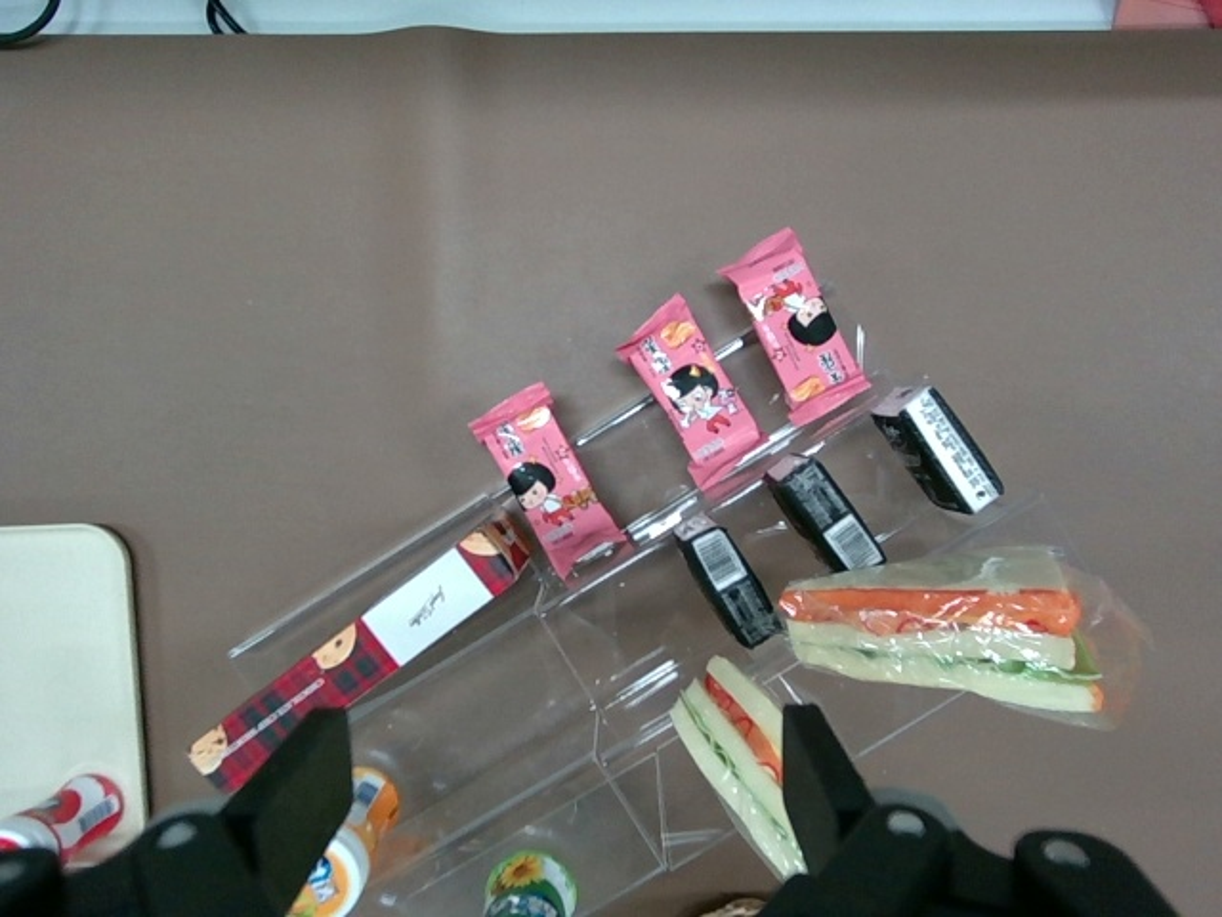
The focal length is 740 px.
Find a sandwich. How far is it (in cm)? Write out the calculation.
Location: (982, 621)
Opposite edges: (787, 629), (1079, 629)
Size in the image = 1079 - 787 = 292 px
Real size ≈ 14.0 cm
Depth = focal length × real size / size in the image = 740 × 14.0 / 292 = 35.5 cm
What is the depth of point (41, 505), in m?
0.568
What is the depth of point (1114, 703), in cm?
29.3
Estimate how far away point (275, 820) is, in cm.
10.8
